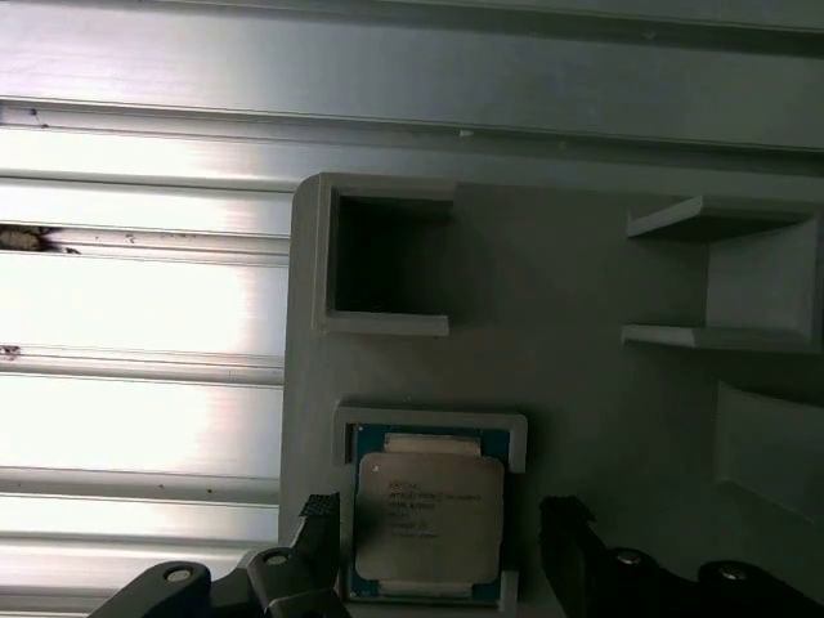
depth reading for the small square silver-topped cpu (cm)	14.8
breadth of the small square silver-topped cpu (cm)	4.3
